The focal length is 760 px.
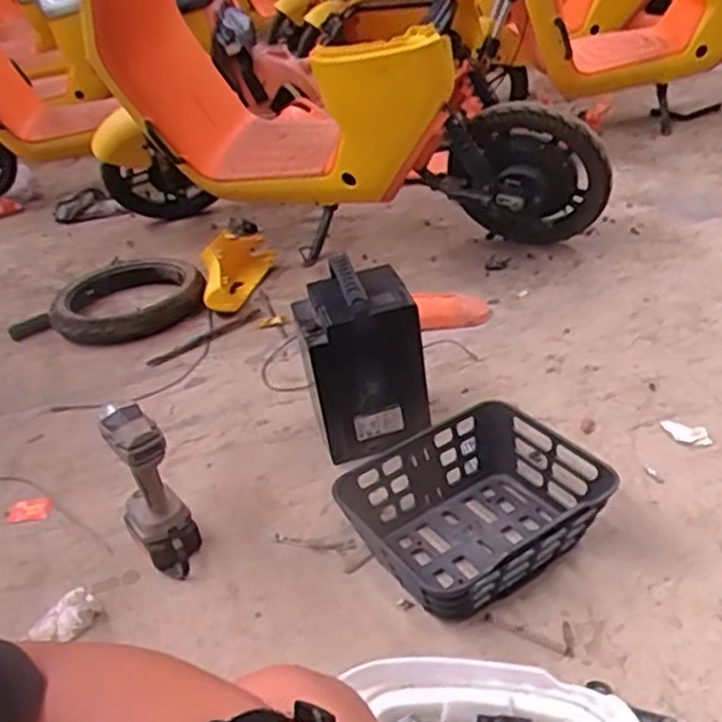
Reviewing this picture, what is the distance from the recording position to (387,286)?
1.21 meters

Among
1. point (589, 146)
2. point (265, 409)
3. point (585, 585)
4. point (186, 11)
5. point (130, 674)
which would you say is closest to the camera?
point (130, 674)

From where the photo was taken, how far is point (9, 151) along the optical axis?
2.35 metres

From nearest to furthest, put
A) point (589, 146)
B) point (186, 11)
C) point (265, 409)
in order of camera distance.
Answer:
point (265, 409) → point (589, 146) → point (186, 11)

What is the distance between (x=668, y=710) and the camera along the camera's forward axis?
33.86 inches

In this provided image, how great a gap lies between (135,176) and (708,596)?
1758 millimetres

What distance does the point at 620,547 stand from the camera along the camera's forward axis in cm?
107.7

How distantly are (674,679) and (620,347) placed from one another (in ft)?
2.51

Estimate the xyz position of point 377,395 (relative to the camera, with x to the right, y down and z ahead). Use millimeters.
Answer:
(27, 57, 1243)

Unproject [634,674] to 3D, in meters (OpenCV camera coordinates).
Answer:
(0.326, 0.373, 0.903)

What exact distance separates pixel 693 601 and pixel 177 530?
707 millimetres

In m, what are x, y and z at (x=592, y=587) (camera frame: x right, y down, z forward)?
(0.313, 0.307, 1.027)

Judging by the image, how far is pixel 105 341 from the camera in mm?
1673

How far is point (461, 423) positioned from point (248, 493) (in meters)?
0.37

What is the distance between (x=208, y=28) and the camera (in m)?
2.15

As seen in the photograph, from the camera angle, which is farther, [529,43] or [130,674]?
[529,43]

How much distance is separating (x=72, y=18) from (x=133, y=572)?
6.271 ft

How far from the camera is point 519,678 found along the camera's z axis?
0.87 meters

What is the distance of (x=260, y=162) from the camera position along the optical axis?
207.1 centimetres

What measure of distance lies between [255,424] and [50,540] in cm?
40.0

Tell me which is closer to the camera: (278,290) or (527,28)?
(278,290)

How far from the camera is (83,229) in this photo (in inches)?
90.83
